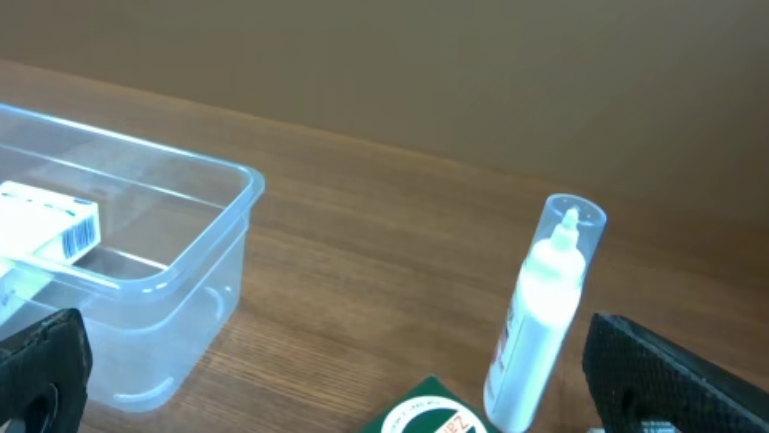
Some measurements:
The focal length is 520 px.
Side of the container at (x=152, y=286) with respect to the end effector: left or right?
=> left
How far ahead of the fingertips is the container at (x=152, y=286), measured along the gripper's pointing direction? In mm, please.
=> ~112 millimetres
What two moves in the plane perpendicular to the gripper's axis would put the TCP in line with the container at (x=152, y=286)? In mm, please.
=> left: 90 millimetres and down: 82 millimetres
